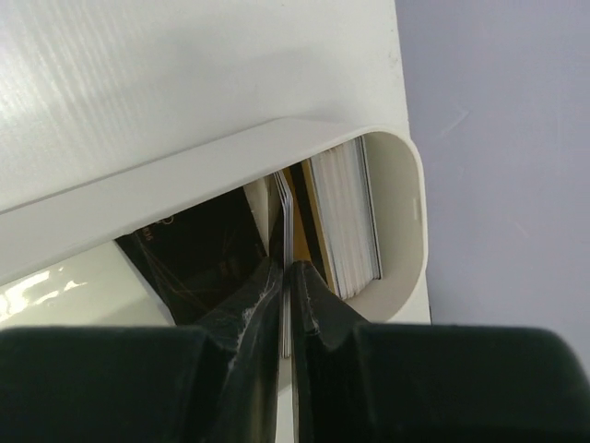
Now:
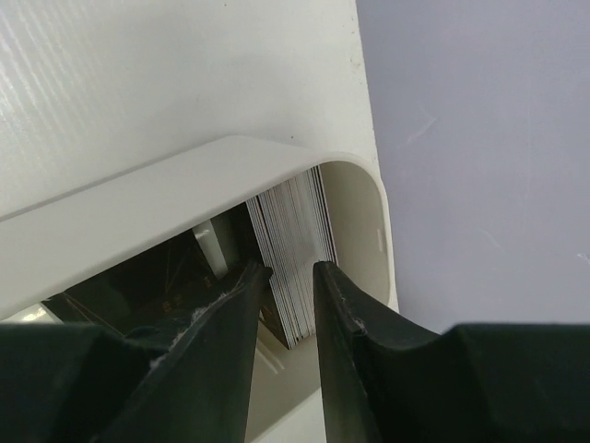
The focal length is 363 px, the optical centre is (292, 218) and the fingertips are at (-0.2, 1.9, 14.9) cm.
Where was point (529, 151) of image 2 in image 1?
[560, 144]
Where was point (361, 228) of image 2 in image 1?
[399, 197]
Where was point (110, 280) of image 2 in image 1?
[179, 238]
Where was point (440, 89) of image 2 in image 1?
[473, 84]
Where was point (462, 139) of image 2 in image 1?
[493, 132]
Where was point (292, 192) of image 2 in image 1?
[339, 160]
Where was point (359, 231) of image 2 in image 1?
[397, 200]
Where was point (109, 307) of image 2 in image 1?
[177, 263]
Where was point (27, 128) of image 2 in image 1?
[104, 111]
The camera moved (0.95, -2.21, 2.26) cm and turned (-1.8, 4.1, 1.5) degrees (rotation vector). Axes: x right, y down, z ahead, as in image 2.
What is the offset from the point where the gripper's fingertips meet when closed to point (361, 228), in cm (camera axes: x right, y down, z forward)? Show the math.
In image 1: (399, 197)
Lens distortion: small
Without the rotation = (399, 197) rotated by (1.8, -4.1, -1.5) degrees = (371, 184)
Parallax in y = 184 - 228 = -44 px
Pixels from centre = 184 - 218 = -34 px
Depth = (focal length * move down - pixels from centre * move ahead) / parallax = (363 * (-2.21) - (-34) * 2.26) / (-44) = (-802.23 - (-76.84)) / (-44) = -725.39 / (-44) = 16.5 cm
Right of the camera = (x - centre x) * depth / focal length = (361 - 292) * 16.5 / 363 = 3.1 cm
Down from the camera = (y - centre y) * depth / focal length = (228 - 218) * 16.5 / 363 = 0.5 cm
Offset = (right, down, depth) - fingertips = (3.1, 0.5, 16.5) - (-0.2, 1.9, 14.9) = (3.3, -1.4, 1.6) cm
Is that point where the fingertips would close? no
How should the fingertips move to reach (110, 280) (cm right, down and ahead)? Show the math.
In image 1: (179, 238)
Lens distortion: small
Without the rotation = (179, 238) rotated by (1.8, -4.1, -1.5) degrees = (150, 230)
Parallax in y = 230 - 280 = -50 px
Pixels from centre = 230 - 218 = 12 px
Depth = (focal length * move down - pixels from centre * move ahead) / parallax = (363 * (-2.21) - 12 * 2.26) / (-50) = (-802.23 - 27.12) / (-50) = -829.35 / (-50) = 16.6 cm
Right of the camera = (x - centre x) * depth / focal length = (110 - 292) * 16.6 / 363 = -8.3 cm
Down from the camera = (y - centre y) * depth / focal length = (280 - 218) * 16.6 / 363 = 2.8 cm
Offset = (right, down, depth) - fingertips = (-8.3, 2.8, 16.6) - (-0.2, 1.9, 14.9) = (-8.1, 0.9, 1.7) cm
Is that point where the fingertips would close? no
